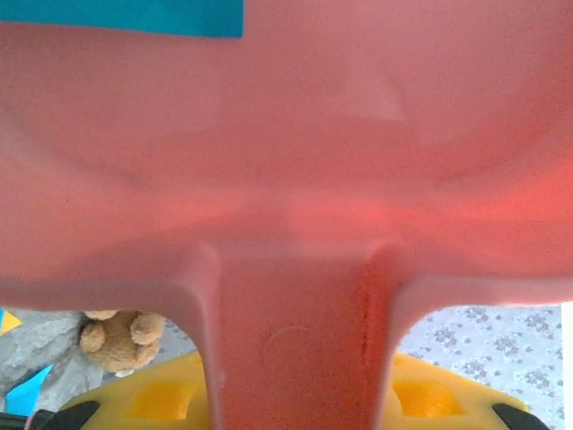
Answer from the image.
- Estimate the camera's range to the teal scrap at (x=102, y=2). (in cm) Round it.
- I'd estimate 7 cm.
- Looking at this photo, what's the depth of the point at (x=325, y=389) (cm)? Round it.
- 6 cm.
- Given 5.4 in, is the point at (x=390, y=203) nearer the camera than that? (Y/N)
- Y
